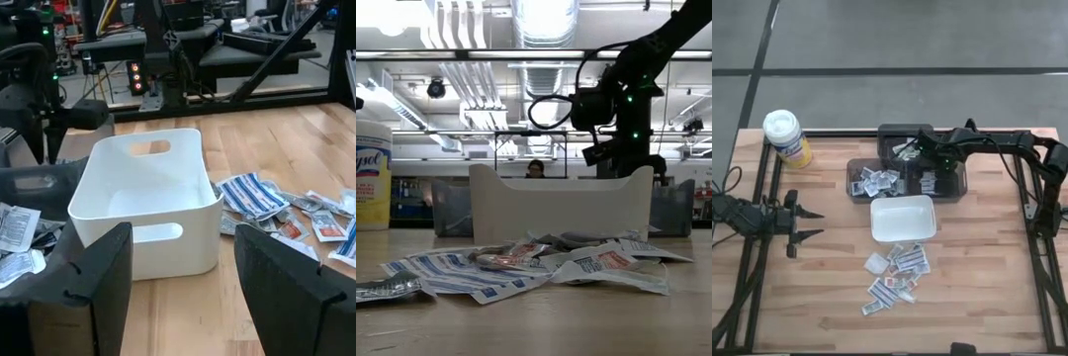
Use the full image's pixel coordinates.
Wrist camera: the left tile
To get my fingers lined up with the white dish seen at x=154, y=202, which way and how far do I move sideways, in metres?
Something like 0.014 m left.
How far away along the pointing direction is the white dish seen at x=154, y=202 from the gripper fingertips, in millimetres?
296 mm ahead.
